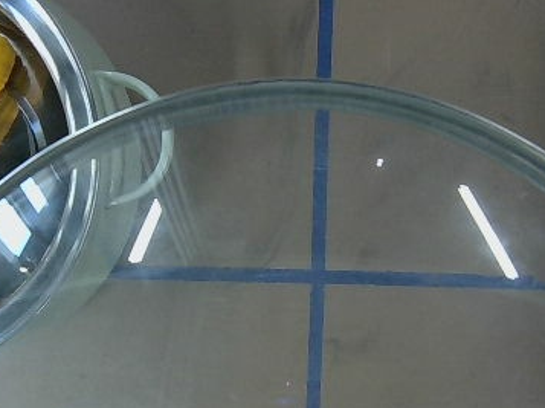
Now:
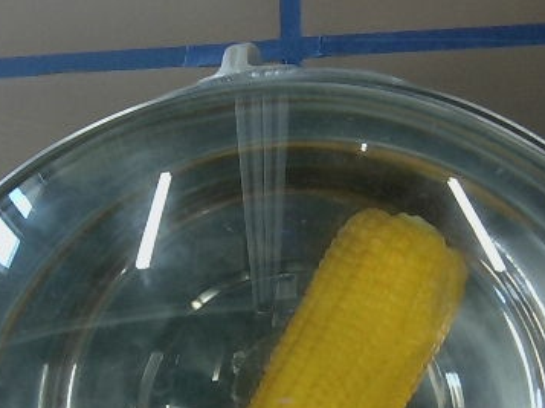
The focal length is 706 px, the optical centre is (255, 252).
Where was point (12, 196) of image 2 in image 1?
out of view
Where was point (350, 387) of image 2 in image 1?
out of view
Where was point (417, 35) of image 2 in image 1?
out of view
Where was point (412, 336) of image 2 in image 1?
out of view
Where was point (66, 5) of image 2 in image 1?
out of view
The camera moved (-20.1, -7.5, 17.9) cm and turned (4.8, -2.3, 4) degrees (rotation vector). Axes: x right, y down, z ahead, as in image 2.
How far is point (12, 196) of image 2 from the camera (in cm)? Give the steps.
Same point in image 1: out of view, so can't triangulate
Estimated depth: about 19.8 cm
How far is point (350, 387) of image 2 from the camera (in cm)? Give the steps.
Same point in image 1: out of view, so can't triangulate
Estimated depth: about 23.5 cm
